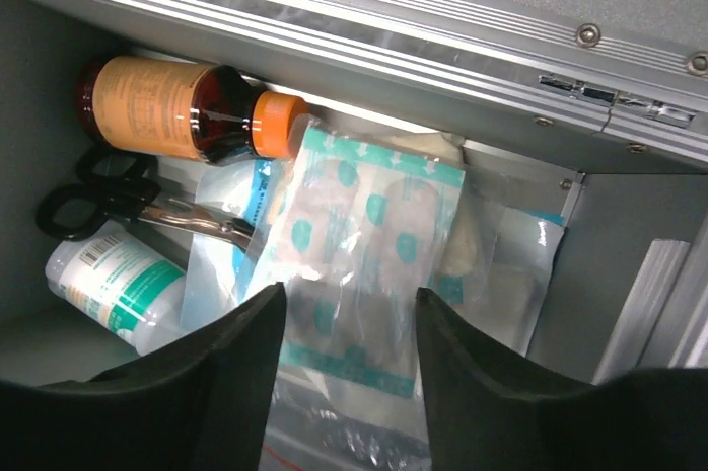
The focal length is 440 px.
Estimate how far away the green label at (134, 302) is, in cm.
19.8
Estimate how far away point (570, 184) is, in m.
0.204
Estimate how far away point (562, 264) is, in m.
0.193
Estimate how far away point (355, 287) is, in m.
0.154
